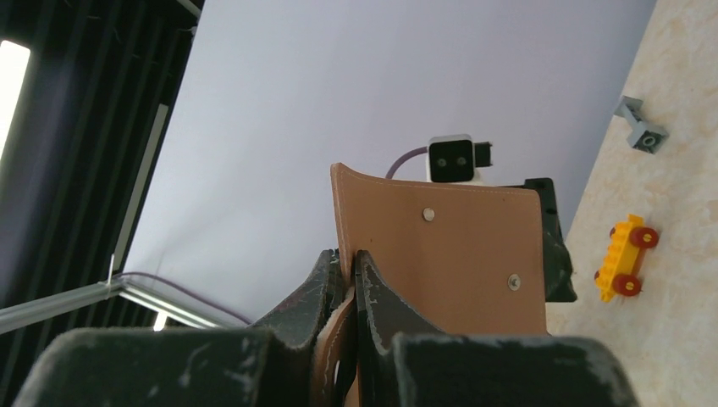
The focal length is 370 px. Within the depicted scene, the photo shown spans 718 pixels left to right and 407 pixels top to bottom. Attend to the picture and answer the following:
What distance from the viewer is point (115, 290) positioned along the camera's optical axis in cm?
86.1

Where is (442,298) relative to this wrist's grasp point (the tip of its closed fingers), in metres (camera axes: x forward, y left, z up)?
(0.024, -0.043, -0.023)

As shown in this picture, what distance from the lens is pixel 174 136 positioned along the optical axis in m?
0.88

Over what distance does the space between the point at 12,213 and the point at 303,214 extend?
1.68 metres

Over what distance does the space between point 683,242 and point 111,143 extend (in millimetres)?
2411

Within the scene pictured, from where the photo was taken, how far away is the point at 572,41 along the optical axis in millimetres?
737

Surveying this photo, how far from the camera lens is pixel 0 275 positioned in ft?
5.51

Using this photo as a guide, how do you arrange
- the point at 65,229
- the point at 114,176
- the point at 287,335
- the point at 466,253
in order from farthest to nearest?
the point at 114,176 > the point at 65,229 > the point at 466,253 > the point at 287,335

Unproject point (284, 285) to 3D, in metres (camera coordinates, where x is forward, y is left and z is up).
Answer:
(0.846, 0.172, -0.183)

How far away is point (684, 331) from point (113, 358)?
1.645 ft

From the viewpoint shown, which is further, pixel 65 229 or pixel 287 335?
pixel 65 229

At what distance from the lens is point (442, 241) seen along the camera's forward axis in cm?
17.9

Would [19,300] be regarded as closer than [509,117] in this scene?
No

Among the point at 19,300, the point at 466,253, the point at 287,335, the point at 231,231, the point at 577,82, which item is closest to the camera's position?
the point at 287,335

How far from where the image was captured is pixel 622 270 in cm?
46.6

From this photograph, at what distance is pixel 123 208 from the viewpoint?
7.244 feet

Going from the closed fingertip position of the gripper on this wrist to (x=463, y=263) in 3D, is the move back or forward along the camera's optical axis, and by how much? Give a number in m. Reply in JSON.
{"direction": "forward", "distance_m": 0.033}

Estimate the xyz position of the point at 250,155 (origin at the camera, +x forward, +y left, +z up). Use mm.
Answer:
(849, 253, 117)

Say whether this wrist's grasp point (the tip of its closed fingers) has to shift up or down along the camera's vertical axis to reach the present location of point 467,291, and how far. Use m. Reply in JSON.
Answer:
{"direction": "down", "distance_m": 0.022}

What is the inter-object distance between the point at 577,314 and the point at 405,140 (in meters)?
0.46

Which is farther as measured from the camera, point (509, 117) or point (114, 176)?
point (114, 176)

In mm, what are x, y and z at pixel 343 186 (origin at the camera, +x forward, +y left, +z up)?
(137, 6, 7)

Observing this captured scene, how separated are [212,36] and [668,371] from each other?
99.9cm

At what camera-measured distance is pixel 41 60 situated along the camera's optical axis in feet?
5.38

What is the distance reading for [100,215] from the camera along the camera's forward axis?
2074 millimetres

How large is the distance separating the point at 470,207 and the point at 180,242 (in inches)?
33.77

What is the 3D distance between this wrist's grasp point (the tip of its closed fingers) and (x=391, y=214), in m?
0.03
